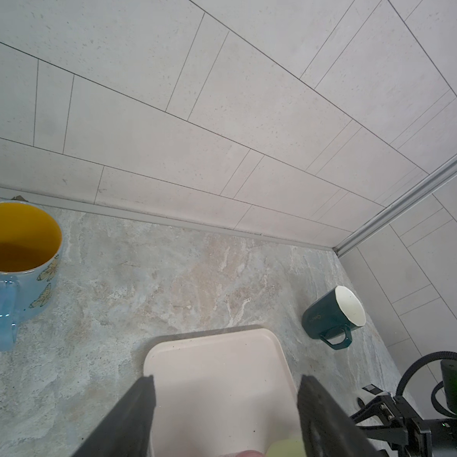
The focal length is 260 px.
<question>With a horizontal ruler's zero at the left edge of the photo, which has the larger reading, the dark mug located at (335, 314) or the blue butterfly mug located at (9, 243)?
(A) the dark mug (B) the blue butterfly mug</question>
<answer>A</answer>
<question>If a radar at the camera scanned the scene, which of the blue butterfly mug located at (9, 243) or the dark mug located at (335, 314) would give the longer echo delay?
(A) the blue butterfly mug (B) the dark mug</question>
<answer>B</answer>
<question>If the dark mug located at (335, 314) started tipping sideways toward the blue butterfly mug located at (9, 243), which side of the dark mug located at (335, 314), left or right as the camera sees it, would need a brace?
(A) right (B) left</question>
<answer>B</answer>
